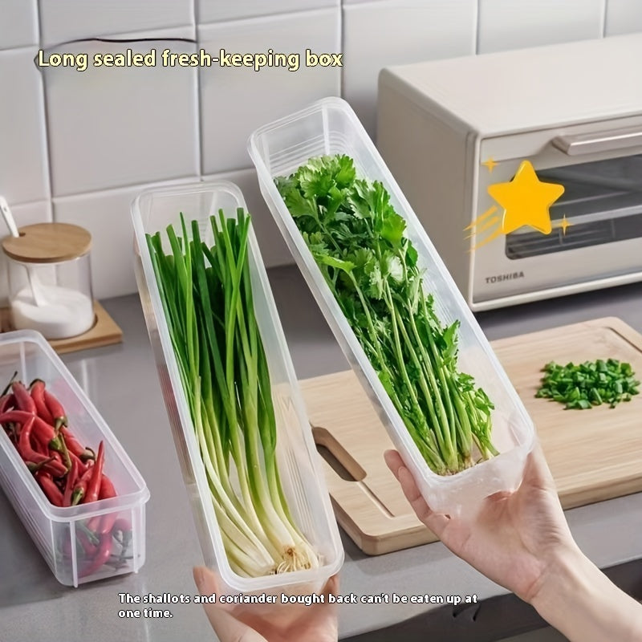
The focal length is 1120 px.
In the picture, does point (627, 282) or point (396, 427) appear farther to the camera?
point (627, 282)

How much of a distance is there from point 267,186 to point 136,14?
0.46 meters

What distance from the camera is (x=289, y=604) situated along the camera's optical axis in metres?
0.94

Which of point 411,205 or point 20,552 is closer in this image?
point 20,552

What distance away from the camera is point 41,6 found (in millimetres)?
1385

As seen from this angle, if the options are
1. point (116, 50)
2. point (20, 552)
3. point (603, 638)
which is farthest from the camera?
point (116, 50)

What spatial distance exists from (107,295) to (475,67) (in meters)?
0.62

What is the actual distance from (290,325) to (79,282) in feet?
0.96

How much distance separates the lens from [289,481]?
1.05m

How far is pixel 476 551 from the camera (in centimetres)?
103

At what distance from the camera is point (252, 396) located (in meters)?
1.05

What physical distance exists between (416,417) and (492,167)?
1.71ft

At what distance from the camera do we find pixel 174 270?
107 centimetres

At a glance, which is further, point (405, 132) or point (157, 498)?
point (405, 132)

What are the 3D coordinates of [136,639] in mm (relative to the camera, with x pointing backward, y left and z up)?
(-1026, 170, -292)

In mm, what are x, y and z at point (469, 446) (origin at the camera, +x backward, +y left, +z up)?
(-1002, -133, -113)

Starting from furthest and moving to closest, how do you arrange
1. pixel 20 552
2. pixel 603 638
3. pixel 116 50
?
pixel 116 50
pixel 20 552
pixel 603 638

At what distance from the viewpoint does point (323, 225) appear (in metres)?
1.08

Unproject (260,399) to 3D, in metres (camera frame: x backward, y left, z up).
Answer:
(-1.06, 0.06, -0.07)

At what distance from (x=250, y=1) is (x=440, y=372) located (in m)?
0.69

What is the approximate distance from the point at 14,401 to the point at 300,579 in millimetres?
461

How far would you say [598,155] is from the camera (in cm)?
148

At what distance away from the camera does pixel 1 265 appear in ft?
4.88
